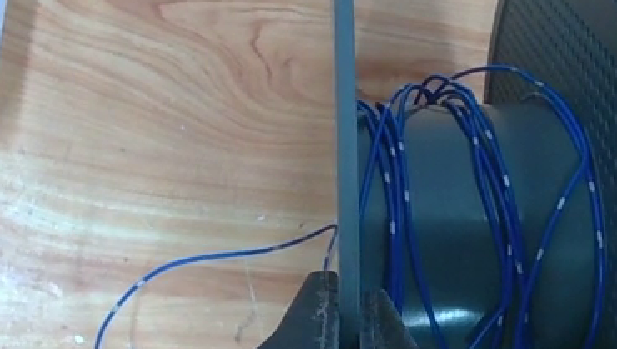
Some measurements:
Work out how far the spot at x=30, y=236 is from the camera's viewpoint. about 29.4 centimeters
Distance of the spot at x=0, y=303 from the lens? about 29.4 centimeters
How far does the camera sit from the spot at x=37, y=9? about 29.1 centimeters
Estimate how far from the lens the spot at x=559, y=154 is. about 17.4 centimeters
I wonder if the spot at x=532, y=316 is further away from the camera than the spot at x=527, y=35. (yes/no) no
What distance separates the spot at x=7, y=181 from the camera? about 29.2 centimeters
